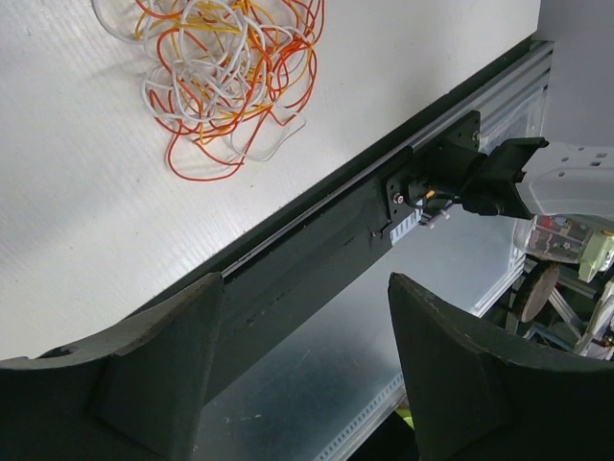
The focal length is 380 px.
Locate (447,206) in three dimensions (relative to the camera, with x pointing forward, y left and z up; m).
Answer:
(0.588, -0.216, 0.048)

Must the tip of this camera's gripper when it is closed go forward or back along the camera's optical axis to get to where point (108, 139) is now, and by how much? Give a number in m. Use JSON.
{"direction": "forward", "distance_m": 0.113}

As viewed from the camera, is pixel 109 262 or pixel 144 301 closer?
pixel 109 262

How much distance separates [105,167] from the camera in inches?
10.57

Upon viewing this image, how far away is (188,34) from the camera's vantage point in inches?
10.43

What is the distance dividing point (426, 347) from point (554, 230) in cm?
81.6

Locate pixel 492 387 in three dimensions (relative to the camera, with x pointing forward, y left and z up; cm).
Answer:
(6.6, -3.2, -2.7)

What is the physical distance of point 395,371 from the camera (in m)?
0.738

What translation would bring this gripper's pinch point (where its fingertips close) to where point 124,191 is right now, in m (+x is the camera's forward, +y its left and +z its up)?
(0.134, 0.139, 0.051)

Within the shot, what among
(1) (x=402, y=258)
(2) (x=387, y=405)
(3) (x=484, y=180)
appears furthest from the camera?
(2) (x=387, y=405)

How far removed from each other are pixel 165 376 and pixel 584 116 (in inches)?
30.38

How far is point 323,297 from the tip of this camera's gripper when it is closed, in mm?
344

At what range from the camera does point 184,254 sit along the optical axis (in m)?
0.339

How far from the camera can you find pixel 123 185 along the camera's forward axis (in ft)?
0.924

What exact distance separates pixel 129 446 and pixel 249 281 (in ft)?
1.067

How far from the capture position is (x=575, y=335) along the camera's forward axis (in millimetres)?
2761

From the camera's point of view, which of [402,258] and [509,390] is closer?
[509,390]

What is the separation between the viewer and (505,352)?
0.232 feet

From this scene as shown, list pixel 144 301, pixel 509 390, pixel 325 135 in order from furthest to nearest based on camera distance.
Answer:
1. pixel 325 135
2. pixel 144 301
3. pixel 509 390

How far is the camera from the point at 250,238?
382 mm

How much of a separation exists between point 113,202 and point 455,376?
0.275 meters

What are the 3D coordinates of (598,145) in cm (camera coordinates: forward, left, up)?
(63.9, -49.6, 15.6)

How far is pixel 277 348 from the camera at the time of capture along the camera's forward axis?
473 millimetres

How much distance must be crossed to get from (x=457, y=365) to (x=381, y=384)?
696 mm

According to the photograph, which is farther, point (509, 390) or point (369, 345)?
point (369, 345)

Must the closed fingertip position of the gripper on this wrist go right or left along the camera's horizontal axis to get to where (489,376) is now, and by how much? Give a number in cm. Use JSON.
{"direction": "right", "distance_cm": 3.4}

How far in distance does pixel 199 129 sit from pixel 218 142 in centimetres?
2.1
